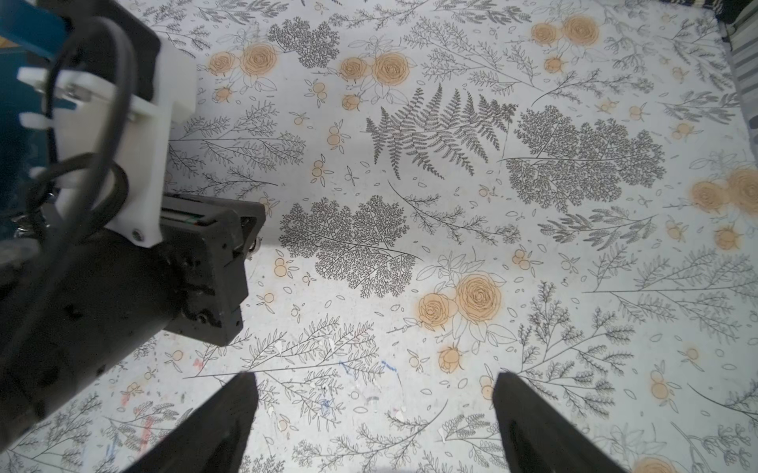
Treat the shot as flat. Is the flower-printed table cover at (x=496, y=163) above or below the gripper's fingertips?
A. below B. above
B
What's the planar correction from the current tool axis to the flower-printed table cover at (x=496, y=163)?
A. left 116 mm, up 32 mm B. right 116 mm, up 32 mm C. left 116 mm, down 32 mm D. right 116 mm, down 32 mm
B
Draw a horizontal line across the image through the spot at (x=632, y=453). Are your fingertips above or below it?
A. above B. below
A
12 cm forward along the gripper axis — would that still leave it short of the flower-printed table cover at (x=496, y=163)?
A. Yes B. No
A
